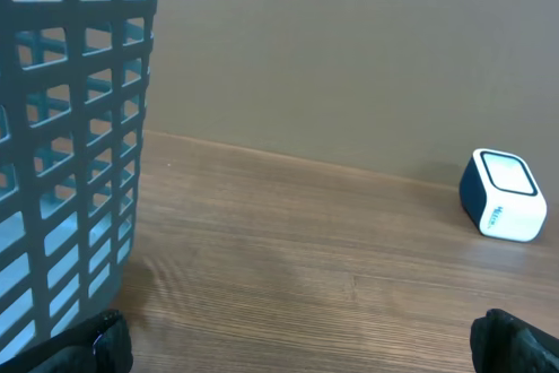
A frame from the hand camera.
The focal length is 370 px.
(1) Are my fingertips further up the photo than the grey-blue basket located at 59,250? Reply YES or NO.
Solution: NO
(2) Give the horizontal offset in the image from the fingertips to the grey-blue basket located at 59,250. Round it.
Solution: left by 0.13 m
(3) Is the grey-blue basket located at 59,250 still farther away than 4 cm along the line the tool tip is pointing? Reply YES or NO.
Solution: YES
